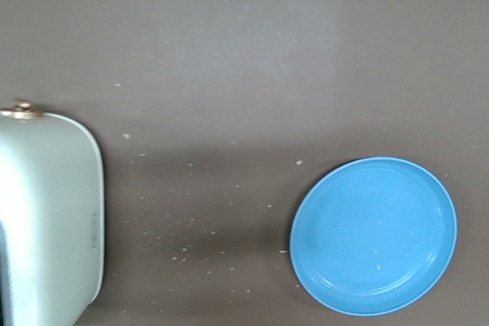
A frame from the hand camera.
Prompt: If this photo were rotated 360 degrees, which side would the toaster be on, right or left?
Response: left

Prompt: Sweeping sideways from the photo's centre, which direction gets you to the edge without ever passing the toaster, left or right?
Response: right

Prompt: Is the blue plate located at (374, 237)'s pixel x-coordinate greater than half the image width?
Response: yes

